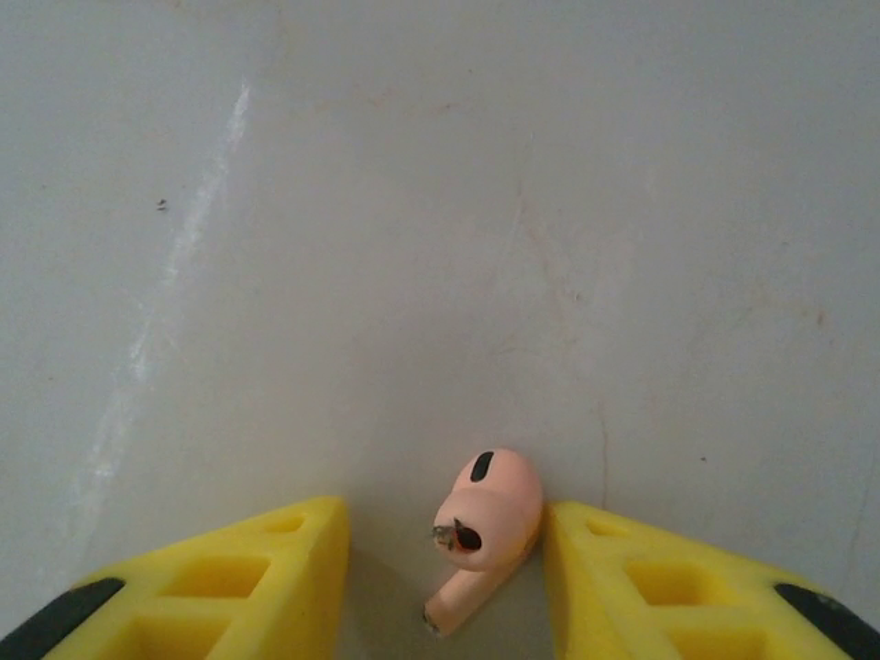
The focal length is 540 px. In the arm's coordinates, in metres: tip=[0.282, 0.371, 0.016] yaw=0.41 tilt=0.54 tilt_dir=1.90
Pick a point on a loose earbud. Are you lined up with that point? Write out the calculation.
Loose earbud: at (484, 523)
Going straight down, the gripper lands at: (445, 523)
Gap right in the picture ~ 0.005 m
Gap up in the picture ~ 0.003 m
Picture right, in the arm's axes = (cos(yaw), sin(yaw)) = (cos(0.41), sin(0.41)) = (0.917, 0.399)
Picture up, in the arm's axes = (-sin(yaw), cos(yaw)) = (-0.399, 0.917)
Move = gap right * picture right + gap up * picture up = 0.005 * (0.917, 0.399) + 0.003 * (-0.399, 0.917) = (0.003, 0.005) m
Goal = tip + move = (0.282, 0.371) + (0.003, 0.005) = (0.285, 0.376) m
Distance to move = sqrt(0.003**2 + 0.005**2) = 0.006 m
Lined up (within 0.02 m)? 0.006 < 0.02, so yes
